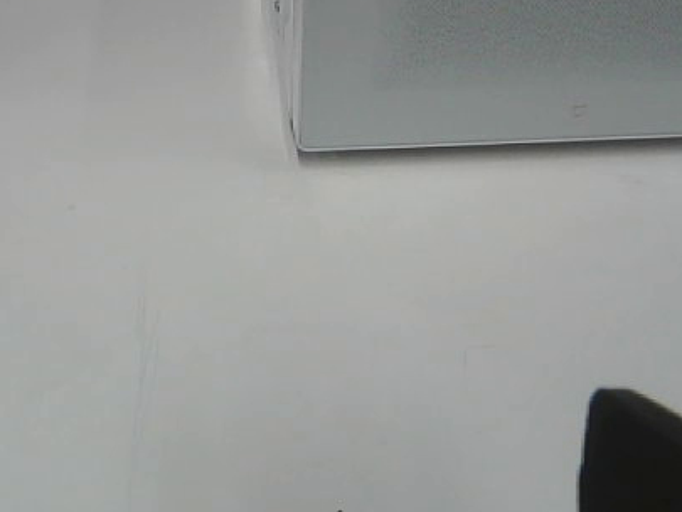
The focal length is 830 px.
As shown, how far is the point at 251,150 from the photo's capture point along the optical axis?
0.531m

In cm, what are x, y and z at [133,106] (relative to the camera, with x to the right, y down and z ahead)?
(-14.0, -10.1, 55.4)

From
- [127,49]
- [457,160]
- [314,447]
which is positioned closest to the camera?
[314,447]

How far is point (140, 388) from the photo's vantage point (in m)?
0.405

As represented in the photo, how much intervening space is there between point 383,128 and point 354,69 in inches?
1.93

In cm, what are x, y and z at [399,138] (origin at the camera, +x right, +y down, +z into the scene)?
(3.5, -7.1, 51.2)

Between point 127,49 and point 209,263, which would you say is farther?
point 127,49

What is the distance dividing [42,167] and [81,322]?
13.1 cm

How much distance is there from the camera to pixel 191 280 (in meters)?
0.455

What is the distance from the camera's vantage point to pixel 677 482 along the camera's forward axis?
4.00 inches

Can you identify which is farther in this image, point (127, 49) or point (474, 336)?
point (127, 49)

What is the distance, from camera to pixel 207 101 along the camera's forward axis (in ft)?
1.843

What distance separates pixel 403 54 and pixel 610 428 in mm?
373

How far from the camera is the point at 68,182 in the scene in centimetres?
50.2

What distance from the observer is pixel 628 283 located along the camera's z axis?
0.469 metres

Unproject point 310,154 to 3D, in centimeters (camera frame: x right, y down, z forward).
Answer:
(-1.9, -6.5, 52.9)

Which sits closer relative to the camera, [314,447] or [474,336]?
[314,447]

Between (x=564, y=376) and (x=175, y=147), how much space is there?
10.73 inches

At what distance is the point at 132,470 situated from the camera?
375 millimetres

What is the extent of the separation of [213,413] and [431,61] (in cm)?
22.7

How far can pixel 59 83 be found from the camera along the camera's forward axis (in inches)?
22.33

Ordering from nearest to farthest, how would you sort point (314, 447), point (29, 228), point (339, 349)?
point (314, 447) → point (339, 349) → point (29, 228)

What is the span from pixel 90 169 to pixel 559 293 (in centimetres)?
28.9
